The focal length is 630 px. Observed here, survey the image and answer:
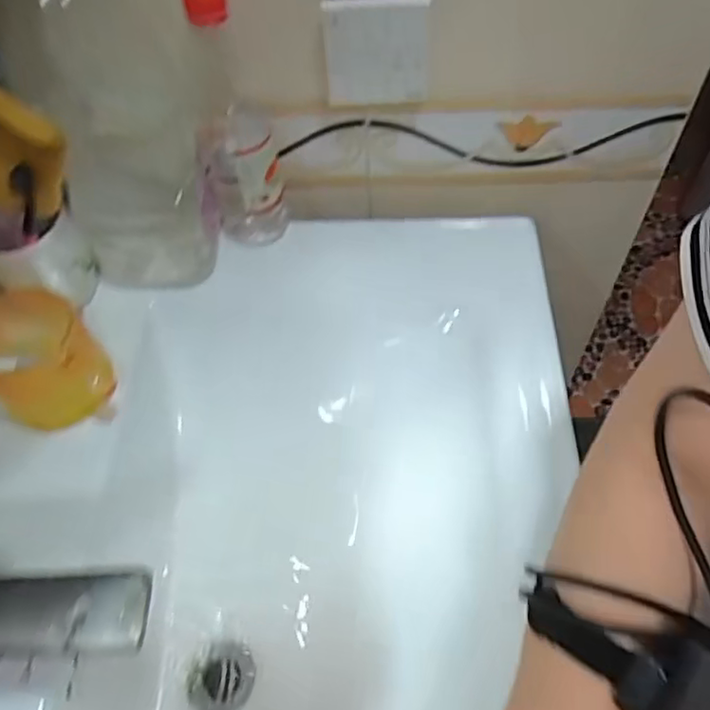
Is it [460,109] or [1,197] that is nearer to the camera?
[1,197]

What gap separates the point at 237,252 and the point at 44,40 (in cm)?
24.7

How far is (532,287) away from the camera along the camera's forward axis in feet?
2.076

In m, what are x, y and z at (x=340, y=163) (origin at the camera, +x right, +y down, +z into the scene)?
(-0.014, -0.188, 0.618)

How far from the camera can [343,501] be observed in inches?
25.93

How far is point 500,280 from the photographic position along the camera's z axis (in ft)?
2.092

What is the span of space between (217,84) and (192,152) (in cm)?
6.1

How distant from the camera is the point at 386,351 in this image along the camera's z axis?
0.673 meters

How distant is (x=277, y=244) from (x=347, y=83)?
0.171m

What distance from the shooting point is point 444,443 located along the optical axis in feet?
2.210

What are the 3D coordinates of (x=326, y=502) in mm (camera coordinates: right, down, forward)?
(-29, 154, 657)

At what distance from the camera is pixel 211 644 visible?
56.7 centimetres

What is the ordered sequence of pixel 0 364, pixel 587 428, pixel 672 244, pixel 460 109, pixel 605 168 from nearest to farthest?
pixel 0 364 < pixel 460 109 < pixel 605 168 < pixel 587 428 < pixel 672 244

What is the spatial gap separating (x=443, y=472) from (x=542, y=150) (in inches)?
13.47

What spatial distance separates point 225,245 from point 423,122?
0.224 m

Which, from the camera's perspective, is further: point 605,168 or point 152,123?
point 605,168

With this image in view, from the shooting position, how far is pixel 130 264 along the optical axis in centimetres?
57.3

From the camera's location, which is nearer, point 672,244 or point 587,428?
point 587,428

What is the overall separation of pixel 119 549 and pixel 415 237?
40.3cm

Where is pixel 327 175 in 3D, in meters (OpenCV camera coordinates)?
(-0.027, -0.179, 0.628)

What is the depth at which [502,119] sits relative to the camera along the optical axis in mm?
571

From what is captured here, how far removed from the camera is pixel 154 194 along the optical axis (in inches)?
21.05

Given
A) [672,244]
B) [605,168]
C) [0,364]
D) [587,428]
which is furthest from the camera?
[672,244]
